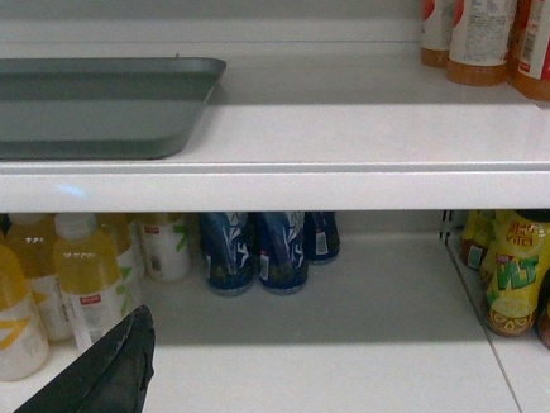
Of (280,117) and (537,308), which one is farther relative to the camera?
(537,308)

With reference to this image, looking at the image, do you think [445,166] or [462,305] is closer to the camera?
[445,166]

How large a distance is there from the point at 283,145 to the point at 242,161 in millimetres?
47

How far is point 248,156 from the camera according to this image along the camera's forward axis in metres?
0.41

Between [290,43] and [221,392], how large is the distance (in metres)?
0.45

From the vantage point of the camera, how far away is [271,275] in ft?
2.34

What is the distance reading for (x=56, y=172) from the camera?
39.1 cm

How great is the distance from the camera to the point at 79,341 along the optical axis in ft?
2.00

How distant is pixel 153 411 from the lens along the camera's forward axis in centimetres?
56.4

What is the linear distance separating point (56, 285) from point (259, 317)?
0.836 ft

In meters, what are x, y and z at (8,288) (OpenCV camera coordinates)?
(-0.283, 0.087, 0.556)

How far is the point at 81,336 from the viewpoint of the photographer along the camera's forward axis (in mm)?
605

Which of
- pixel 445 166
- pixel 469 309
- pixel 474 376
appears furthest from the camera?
pixel 469 309

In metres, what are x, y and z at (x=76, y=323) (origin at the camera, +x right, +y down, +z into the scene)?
(-0.226, 0.134, 0.594)

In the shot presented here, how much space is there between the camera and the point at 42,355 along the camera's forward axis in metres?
0.61

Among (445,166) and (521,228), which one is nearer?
(445,166)

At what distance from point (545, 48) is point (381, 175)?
0.874ft

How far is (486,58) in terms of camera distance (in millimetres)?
532

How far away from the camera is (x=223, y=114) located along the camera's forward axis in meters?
0.49

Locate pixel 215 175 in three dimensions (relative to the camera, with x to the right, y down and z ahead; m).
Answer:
(-0.044, -0.023, 0.385)

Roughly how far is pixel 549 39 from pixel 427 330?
14.86 inches

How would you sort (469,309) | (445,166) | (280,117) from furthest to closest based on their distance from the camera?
(469,309) > (280,117) > (445,166)

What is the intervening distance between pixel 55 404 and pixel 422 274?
72.7 cm
